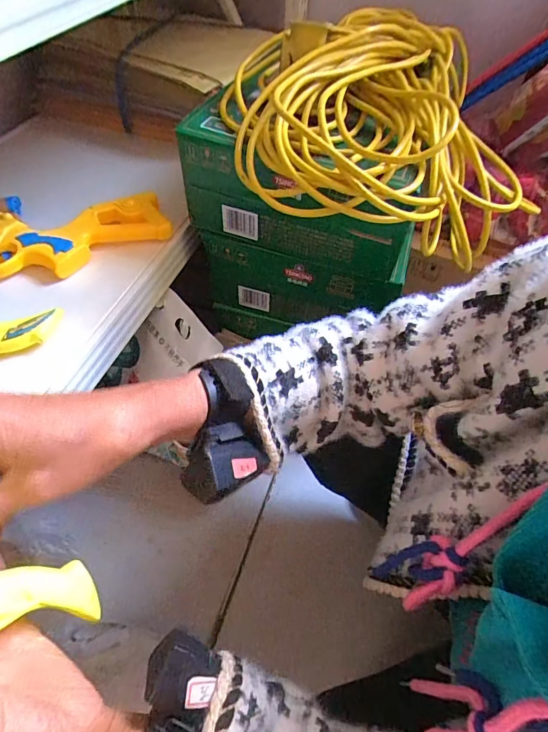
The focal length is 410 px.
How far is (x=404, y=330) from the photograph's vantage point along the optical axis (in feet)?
0.999

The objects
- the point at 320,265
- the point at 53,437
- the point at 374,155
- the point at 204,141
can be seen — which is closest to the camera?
the point at 53,437

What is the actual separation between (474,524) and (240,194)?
40.5 centimetres

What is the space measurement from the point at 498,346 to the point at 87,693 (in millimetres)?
316

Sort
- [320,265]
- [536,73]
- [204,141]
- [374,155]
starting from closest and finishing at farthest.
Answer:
[374,155] < [204,141] < [320,265] < [536,73]

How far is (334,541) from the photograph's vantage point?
0.652m

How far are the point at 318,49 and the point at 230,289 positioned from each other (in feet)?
0.988

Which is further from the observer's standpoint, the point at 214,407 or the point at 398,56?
the point at 398,56

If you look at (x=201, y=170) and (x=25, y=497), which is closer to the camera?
(x=25, y=497)

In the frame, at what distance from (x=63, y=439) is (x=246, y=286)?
394 mm

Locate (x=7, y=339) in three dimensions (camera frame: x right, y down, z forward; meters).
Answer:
(-0.265, -0.027, 0.409)

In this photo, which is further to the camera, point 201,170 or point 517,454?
point 201,170

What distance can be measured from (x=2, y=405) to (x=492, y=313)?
0.961ft

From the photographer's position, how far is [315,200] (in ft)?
1.248

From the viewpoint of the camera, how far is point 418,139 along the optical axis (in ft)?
1.400

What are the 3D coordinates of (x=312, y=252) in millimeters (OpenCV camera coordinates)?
(48, -140, 496)

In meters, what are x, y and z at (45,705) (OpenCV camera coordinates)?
(-0.122, 0.181, 0.221)

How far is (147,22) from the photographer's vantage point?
2.286 feet

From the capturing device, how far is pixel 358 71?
421mm

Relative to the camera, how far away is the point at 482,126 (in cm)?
66.9

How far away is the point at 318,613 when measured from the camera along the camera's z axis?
60.4 centimetres

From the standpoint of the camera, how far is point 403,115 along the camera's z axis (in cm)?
42.0

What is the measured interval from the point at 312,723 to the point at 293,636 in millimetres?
369
